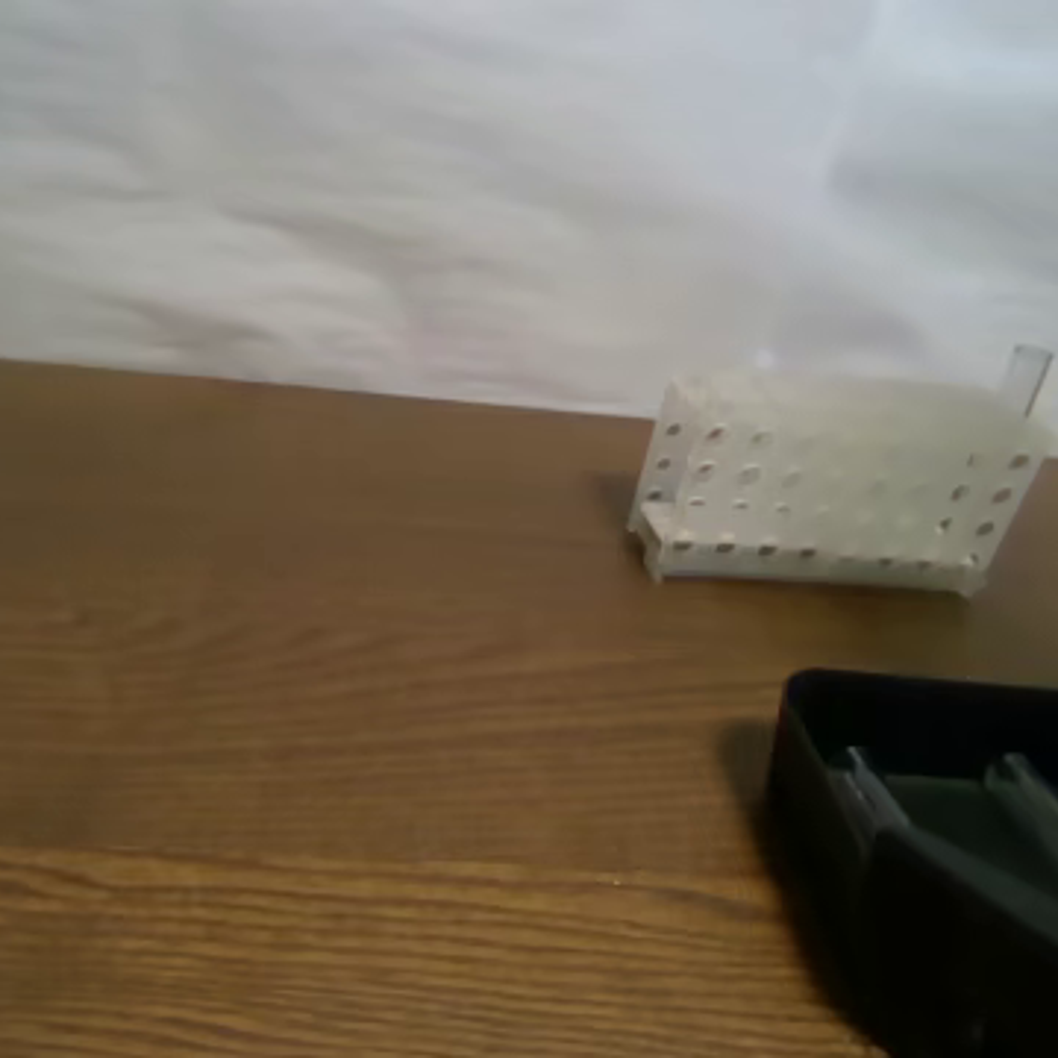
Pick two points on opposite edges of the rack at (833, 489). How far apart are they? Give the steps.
Actual size ≈ 18.8 cm
Edges: (642, 471), (1035, 471)
Apparent size = 1035 - 642 = 393 px
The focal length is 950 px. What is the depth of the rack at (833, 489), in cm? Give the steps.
Distance = focal length × actual size / apparent size = 950 × 18.8 / 393 = 45.4 cm
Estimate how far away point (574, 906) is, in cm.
30.1
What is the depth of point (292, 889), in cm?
29.6
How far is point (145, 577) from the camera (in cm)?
42.6
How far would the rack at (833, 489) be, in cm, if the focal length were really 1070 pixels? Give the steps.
Distance = focal length × actual size / apparent size = 1070 × 18.8 / 393 = 51.2 cm
